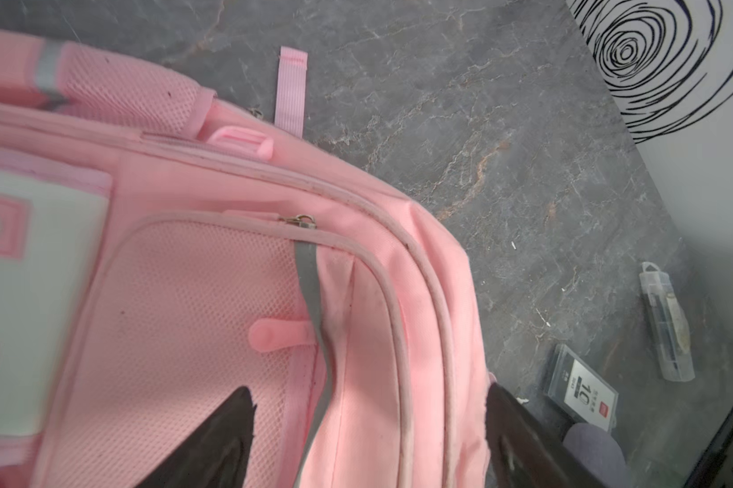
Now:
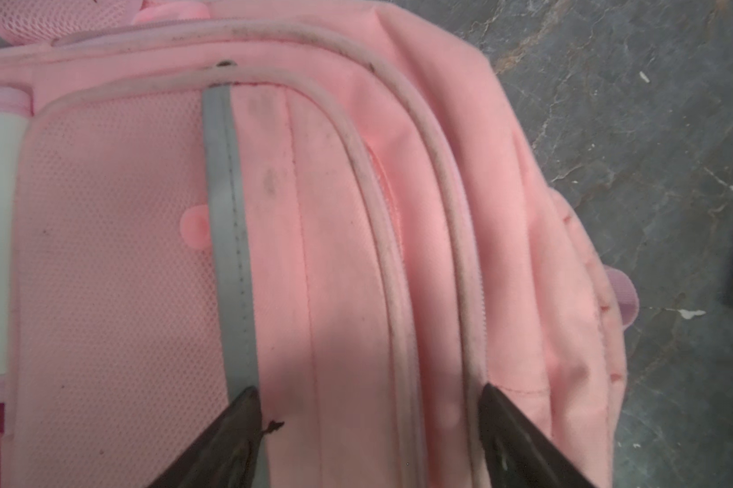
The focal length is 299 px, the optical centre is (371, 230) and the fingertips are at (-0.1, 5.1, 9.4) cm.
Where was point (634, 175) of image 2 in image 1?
[503, 306]
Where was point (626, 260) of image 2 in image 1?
[493, 362]
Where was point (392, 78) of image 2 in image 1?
[420, 258]
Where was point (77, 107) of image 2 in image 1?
[182, 222]
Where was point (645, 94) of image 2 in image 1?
[513, 256]
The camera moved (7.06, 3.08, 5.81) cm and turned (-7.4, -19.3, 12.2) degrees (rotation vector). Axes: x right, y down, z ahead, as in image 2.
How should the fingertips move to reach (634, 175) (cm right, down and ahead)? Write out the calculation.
Same point in image 1: (503, 306)
Lens distortion: small, but non-square pixels can throw off triangulation
Estimated depth ≈ 19.9 cm
Right of the camera ≈ 17.6 cm
Down from the camera ≈ -3.4 cm
Offset = (right, down, depth) − fingertips = (17.6, -3.4, 19.9) − (-0.1, 5.1, 9.4) = (17.7, -8.5, 10.5) cm
Would the fingertips close on that exact spot? no
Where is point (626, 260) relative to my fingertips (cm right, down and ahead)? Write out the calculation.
Same point in image 1: (493, 362)
Lens distortion: small, but non-square pixels can throw off triangulation
Estimated depth ≈ 19.1 cm
Right of the camera = (x − centre x) × depth ÷ focal length = (626 − 371) × 19.1 ÷ 299 = 16.3 cm
Down from the camera = (y − centre y) × depth ÷ focal length = (260 − 230) × 19.1 ÷ 299 = 1.9 cm
Offset = (right, down, depth) − fingertips = (16.3, 1.9, 19.1) − (-0.1, 5.1, 9.4) = (16.4, -3.2, 9.7) cm
Would the fingertips close on that exact spot? no
